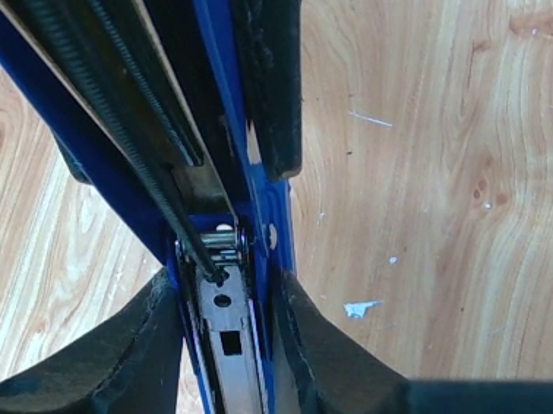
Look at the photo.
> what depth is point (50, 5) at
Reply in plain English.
Roughly 2.4 in from the viewpoint.
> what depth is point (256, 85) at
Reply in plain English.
Roughly 3.4 in from the viewpoint.
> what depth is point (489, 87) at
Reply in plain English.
Roughly 11.2 in from the viewpoint.
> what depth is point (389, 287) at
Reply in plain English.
Roughly 10.6 in from the viewpoint.
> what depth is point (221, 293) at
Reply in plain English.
Roughly 4.9 in from the viewpoint.
